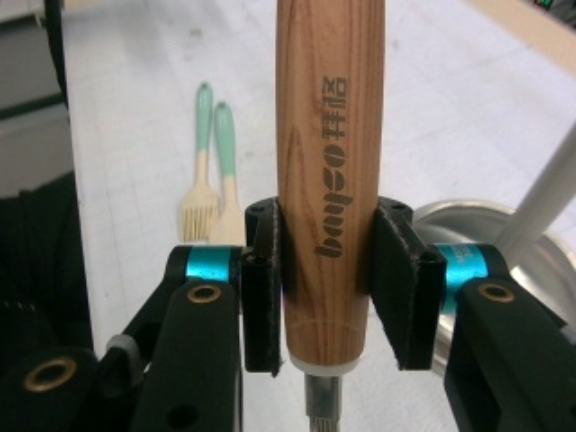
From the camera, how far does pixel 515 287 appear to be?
70mm

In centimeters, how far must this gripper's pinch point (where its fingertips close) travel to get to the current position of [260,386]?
17.8

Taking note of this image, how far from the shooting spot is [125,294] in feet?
0.98

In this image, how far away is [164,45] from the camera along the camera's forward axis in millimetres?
496

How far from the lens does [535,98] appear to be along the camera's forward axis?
0.39 m

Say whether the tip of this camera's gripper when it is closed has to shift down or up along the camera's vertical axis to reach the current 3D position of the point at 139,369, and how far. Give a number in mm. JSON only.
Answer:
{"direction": "down", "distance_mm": 20}

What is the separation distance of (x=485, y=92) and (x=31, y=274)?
0.56 meters

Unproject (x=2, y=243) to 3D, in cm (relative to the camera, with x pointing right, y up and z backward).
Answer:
(-36.1, -3.5, -48.8)

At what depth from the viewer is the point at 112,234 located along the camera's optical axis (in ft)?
1.09

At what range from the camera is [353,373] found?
255 mm

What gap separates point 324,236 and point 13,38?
7.312 feet

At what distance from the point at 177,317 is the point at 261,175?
0.30 m

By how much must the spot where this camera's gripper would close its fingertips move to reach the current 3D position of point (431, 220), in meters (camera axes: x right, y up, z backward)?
(0.107, 0.003, -0.201)

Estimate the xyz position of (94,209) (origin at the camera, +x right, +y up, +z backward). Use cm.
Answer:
(-17.4, 0.6, -34.9)

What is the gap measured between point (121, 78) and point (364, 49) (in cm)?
45.5

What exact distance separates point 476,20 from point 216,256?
0.52 m

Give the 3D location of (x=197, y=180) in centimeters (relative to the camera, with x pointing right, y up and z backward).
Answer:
(-8.2, 3.2, -35.3)

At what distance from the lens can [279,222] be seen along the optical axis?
0.10 metres

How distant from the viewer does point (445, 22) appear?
47.7 cm

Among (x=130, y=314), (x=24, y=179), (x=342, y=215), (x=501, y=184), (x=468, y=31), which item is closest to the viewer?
(x=342, y=215)

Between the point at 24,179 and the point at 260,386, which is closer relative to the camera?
the point at 260,386

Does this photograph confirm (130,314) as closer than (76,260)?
Yes

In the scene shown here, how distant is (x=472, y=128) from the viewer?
37.1 centimetres

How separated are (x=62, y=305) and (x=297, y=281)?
47.4 cm

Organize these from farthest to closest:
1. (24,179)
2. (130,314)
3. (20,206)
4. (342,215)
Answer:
(24,179)
(20,206)
(130,314)
(342,215)

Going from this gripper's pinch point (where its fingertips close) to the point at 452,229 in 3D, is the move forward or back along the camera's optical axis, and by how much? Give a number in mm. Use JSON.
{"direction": "forward", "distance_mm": 196}

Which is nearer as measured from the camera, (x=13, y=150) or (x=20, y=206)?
(x=20, y=206)
